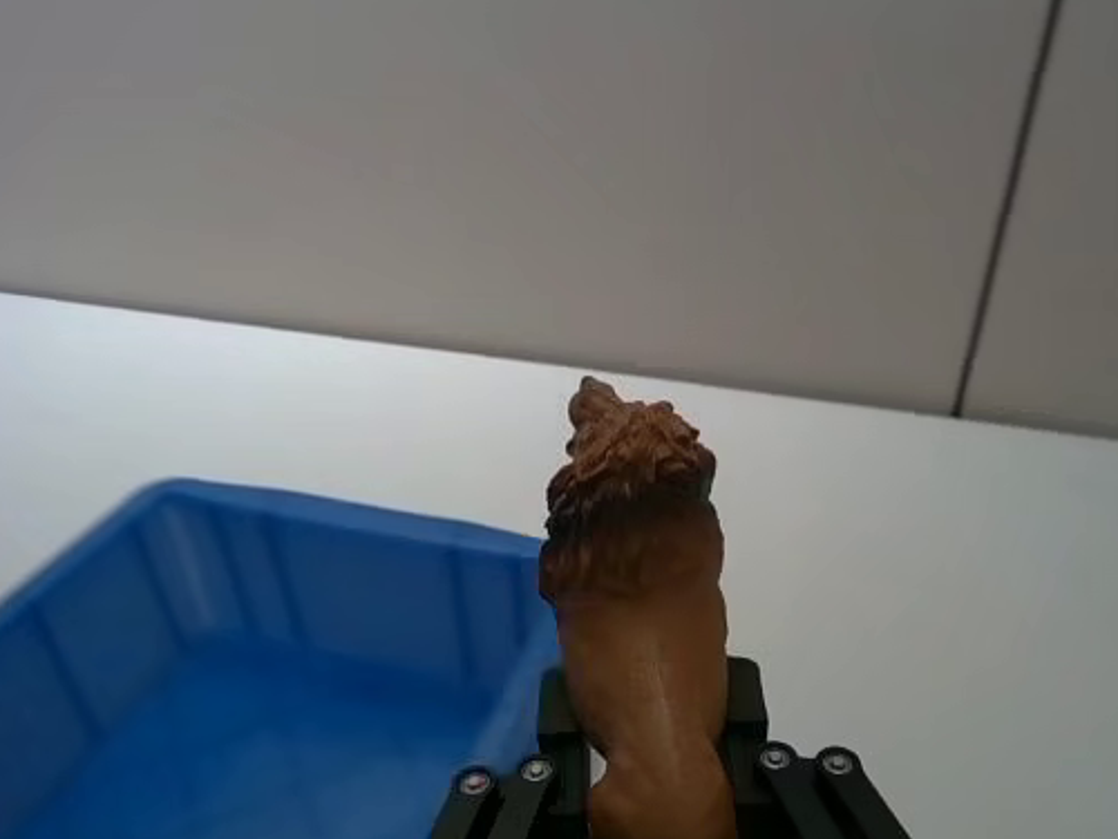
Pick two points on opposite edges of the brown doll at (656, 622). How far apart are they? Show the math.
Real size ~ 2.9 cm
Endpoints: (560, 628), (725, 619)
Size in pixels = sqrt((725 - 560)**2 + (628 - 619)**2) = 165 px
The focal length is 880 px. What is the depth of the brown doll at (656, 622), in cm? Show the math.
Distance from the camera = focal length * real size / size in pixels = 880 * 2.9 / 165 = 15.5 cm
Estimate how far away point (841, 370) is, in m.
0.528
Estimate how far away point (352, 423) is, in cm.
50.9
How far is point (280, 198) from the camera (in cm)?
56.1
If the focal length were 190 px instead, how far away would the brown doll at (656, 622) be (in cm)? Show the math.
Distance from the camera = focal length * real size / size in pixels = 190 * 2.9 / 165 = 3.3 cm
